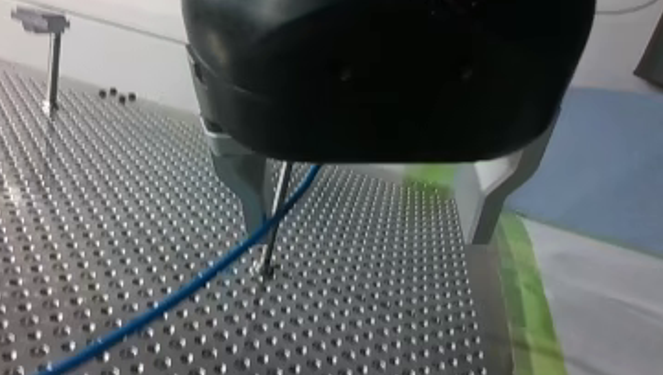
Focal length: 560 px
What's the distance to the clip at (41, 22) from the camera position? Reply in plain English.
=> The clip at (41, 22) sits 60.7 centimeters from the camera.
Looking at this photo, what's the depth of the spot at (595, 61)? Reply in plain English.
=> Relative to the camera, the spot at (595, 61) sits at a depth of 132.4 centimeters.
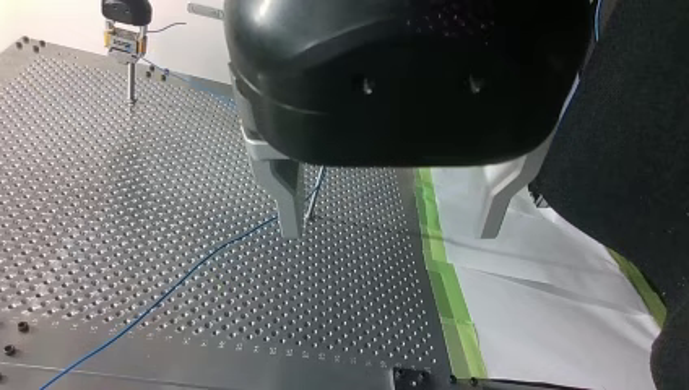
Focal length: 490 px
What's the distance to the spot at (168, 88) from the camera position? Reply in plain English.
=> The spot at (168, 88) sits 99.1 centimeters from the camera.
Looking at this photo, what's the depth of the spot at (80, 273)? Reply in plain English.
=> Relative to the camera, the spot at (80, 273) sits at a depth of 59.9 centimeters.
